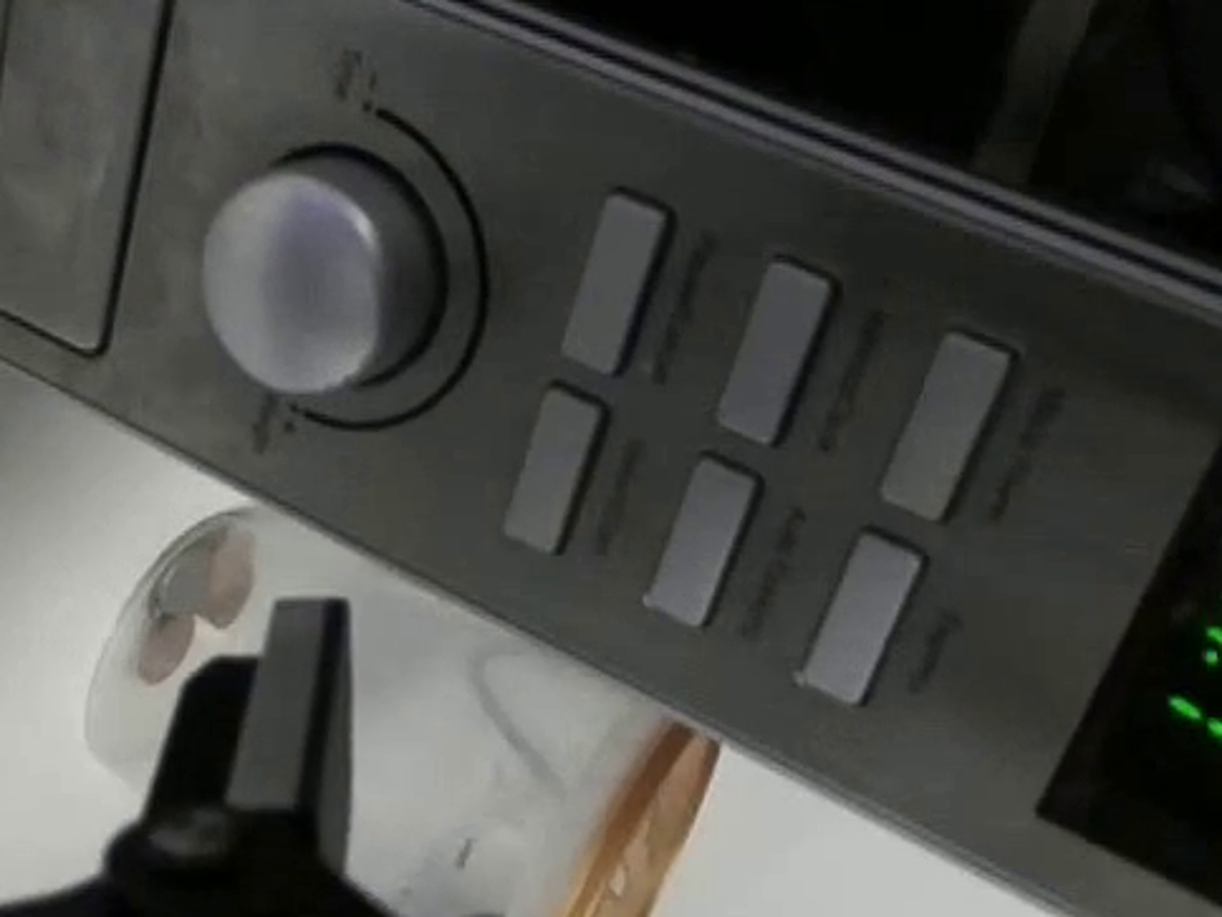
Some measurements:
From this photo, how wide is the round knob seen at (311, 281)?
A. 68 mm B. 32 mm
B
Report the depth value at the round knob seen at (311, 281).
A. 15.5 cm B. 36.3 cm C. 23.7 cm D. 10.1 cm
C
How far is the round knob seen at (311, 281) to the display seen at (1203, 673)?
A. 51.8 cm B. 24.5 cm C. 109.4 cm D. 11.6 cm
D
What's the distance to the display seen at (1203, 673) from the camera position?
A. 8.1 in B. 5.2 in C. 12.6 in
A
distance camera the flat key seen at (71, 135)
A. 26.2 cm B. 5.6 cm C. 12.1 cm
A
